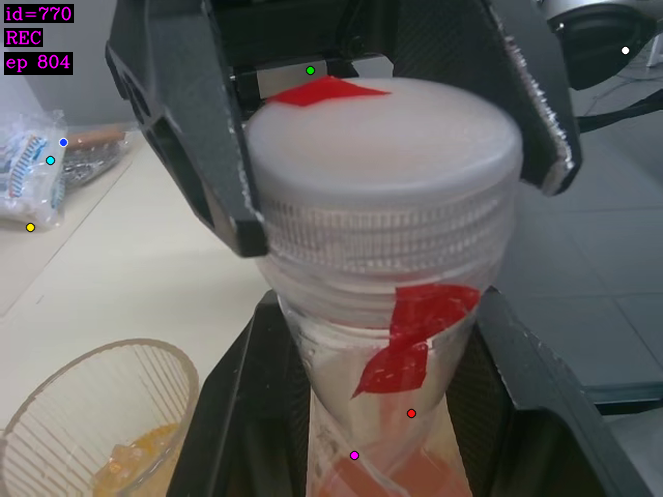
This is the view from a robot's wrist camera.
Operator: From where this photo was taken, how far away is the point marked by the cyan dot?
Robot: 44 cm
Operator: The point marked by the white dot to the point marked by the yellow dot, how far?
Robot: 55 cm
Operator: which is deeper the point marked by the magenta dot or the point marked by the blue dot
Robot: the point marked by the blue dot
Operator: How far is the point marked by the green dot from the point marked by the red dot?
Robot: 9 cm
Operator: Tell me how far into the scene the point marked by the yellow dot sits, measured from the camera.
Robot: 44 cm
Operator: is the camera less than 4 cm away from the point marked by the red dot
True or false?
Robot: false
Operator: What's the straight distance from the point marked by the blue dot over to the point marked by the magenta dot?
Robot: 51 cm
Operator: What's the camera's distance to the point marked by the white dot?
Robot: 23 cm
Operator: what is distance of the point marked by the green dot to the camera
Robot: 11 cm
